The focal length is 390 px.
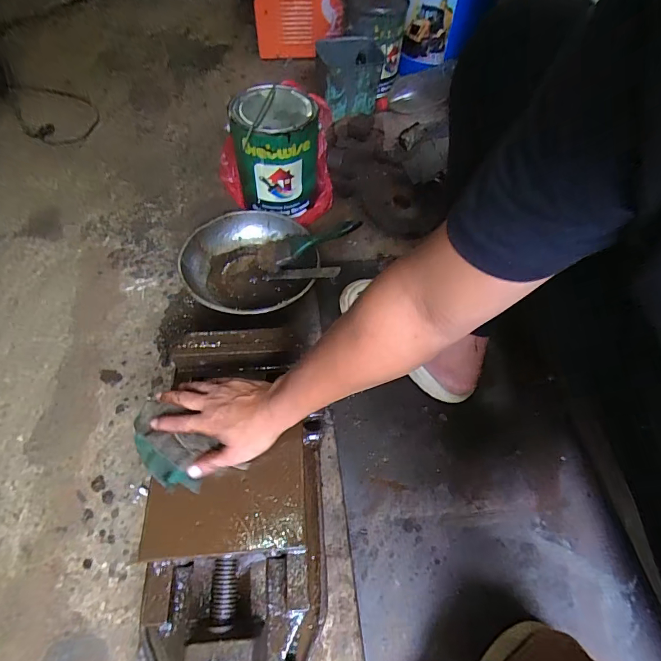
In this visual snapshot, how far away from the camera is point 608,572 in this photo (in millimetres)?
525

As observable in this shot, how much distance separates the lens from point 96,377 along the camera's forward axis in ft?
2.173

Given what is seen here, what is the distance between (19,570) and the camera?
0.510 metres

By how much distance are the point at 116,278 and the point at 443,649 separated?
0.805 metres

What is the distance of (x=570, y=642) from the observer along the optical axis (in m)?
0.420

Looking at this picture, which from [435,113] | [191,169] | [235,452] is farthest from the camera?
[435,113]

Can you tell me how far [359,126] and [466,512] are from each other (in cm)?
92.3

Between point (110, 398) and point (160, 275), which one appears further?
point (160, 275)

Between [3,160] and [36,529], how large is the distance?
0.919m

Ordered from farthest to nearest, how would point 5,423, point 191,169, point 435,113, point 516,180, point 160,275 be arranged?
point 435,113, point 191,169, point 160,275, point 5,423, point 516,180

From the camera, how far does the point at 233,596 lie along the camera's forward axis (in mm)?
424

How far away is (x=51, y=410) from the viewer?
62.9 cm

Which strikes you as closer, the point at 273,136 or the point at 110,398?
the point at 110,398

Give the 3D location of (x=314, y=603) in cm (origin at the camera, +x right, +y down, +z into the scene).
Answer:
(-1.9, 32.6, 46.8)

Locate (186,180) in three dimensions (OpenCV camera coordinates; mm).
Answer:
(-359, -371, 973)

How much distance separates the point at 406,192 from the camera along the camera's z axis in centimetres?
86.4

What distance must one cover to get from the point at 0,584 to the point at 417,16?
145.6 cm

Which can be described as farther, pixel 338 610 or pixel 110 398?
pixel 110 398

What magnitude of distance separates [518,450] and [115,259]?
837mm

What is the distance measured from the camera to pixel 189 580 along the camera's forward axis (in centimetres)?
45.2

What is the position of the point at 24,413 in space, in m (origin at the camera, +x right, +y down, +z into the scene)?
(-0.488, 0.132, 0.626)

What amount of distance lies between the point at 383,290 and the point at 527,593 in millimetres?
463

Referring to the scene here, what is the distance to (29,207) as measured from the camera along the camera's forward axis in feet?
3.016
